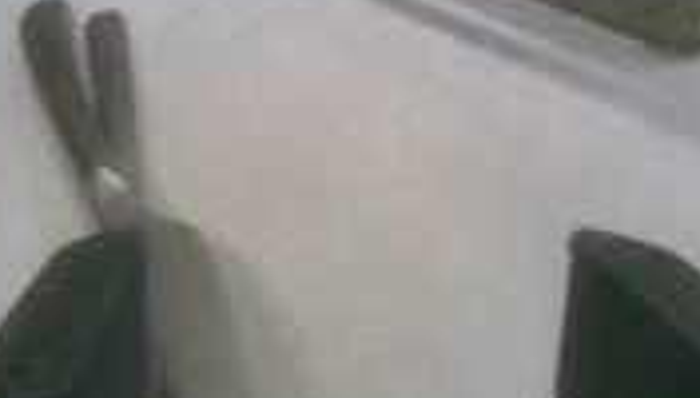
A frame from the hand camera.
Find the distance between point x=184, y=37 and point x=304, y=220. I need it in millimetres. 90mm
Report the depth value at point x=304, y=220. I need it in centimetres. 22.2cm
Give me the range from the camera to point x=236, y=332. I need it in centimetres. 19.3cm
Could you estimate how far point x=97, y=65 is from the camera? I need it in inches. 10.6in
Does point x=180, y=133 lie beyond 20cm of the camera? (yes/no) Yes
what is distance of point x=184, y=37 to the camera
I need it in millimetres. 278mm
